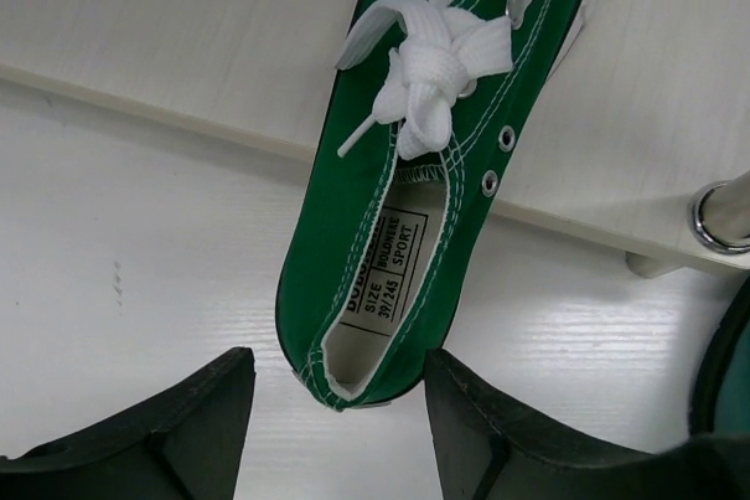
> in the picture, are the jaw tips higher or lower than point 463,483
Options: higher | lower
higher
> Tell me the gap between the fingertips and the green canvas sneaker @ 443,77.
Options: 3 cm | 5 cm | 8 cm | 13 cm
8 cm
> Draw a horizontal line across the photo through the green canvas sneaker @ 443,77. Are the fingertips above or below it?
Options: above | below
below
